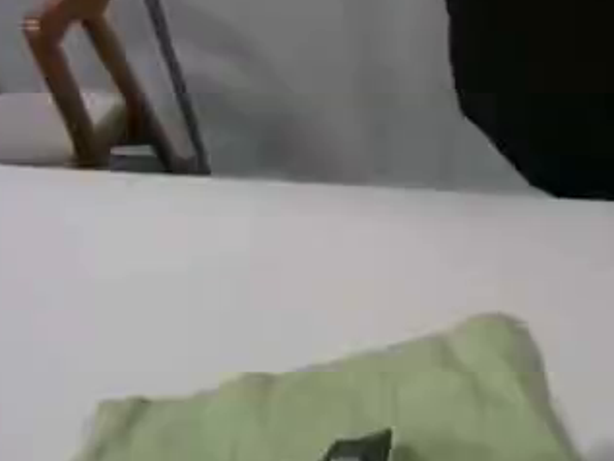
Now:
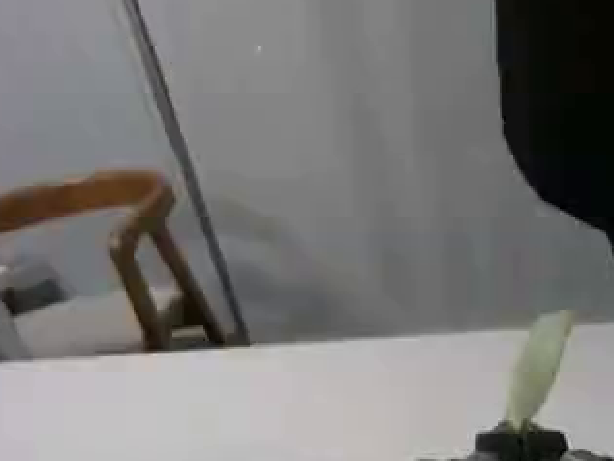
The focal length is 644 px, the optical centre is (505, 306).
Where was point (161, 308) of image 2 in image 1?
[97, 118]
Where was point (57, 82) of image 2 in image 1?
out of view
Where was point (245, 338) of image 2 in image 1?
[203, 165]
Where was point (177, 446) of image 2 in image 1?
[14, 306]
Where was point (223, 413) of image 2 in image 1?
[93, 264]
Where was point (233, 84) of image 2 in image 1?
out of view
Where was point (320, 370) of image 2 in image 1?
[240, 218]
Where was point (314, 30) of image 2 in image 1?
out of view
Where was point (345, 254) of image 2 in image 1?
[319, 82]
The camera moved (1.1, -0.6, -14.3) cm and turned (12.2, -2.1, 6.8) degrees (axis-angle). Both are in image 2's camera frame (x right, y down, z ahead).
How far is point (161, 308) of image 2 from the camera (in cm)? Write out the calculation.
Match in image 1: (97, 118)
Lens distortion: small
Corrected for the turn = (97, 118) rotated by (-12.2, 2.1, -6.8) degrees = (130, 307)
Parallax in x = 130 − 161 = -31 px
Pixels from centre = 130 − 505 = -375 px
Depth = (focal length × move right − pixels from centre × move ahead) / parallax = (644 × 1.1 − (-375) × (-14.3)) / (-31) = (708.4 − 5362.5) / (-31) = -4654.1 / (-31) = 150.1 cm
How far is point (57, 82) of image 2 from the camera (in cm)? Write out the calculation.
Match in image 1: out of view, so can't triangulate
Depth by eye ≈ 180.1 cm
